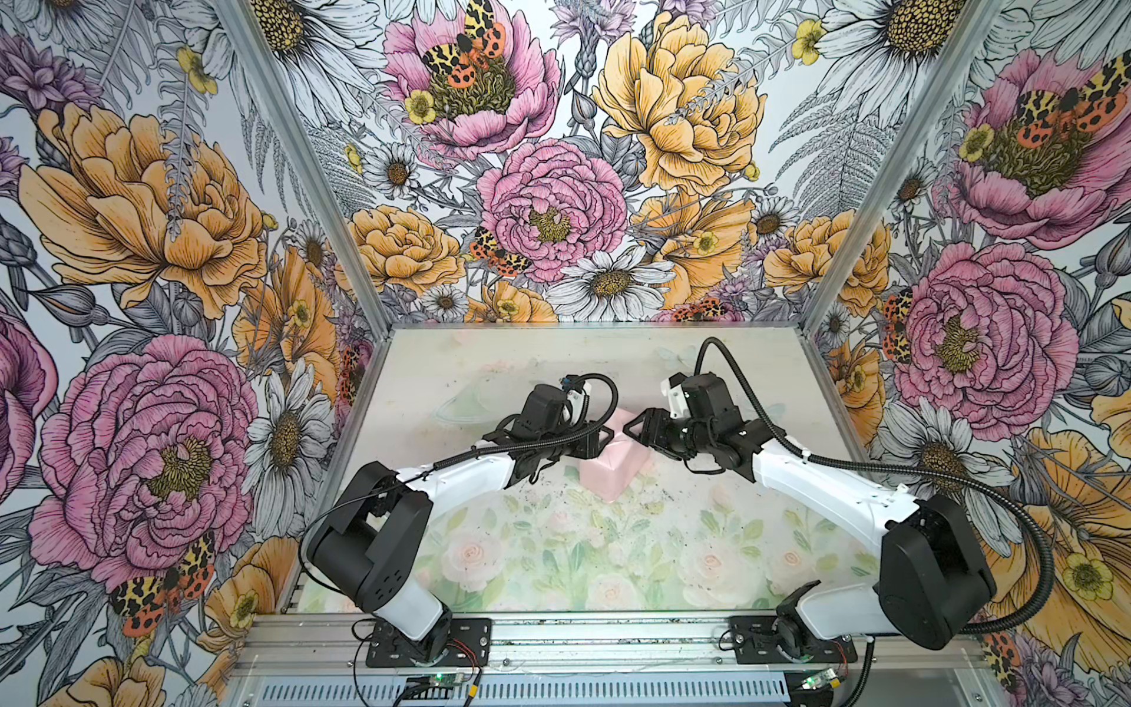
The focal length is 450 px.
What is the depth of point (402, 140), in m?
0.909
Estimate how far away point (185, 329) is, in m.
0.648
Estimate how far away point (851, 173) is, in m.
0.967
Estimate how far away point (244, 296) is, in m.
0.759
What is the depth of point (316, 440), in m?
0.964
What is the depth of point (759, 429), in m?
0.630
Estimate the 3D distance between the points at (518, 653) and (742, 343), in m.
0.915
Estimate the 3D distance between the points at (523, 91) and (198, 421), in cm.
78.0
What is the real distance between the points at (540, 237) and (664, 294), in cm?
37.2
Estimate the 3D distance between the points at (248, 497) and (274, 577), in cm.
18.0
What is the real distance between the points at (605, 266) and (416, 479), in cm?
78.6
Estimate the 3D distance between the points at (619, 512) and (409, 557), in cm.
51.2
